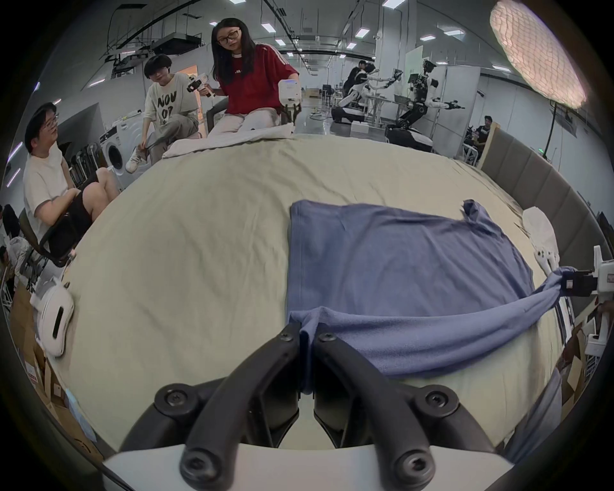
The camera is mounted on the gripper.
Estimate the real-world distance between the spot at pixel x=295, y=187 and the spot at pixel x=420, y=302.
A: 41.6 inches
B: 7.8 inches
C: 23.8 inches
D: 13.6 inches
D
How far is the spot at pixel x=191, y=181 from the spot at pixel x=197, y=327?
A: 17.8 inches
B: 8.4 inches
A
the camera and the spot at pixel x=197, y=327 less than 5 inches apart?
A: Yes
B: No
B
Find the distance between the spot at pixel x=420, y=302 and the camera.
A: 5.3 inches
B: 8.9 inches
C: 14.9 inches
B
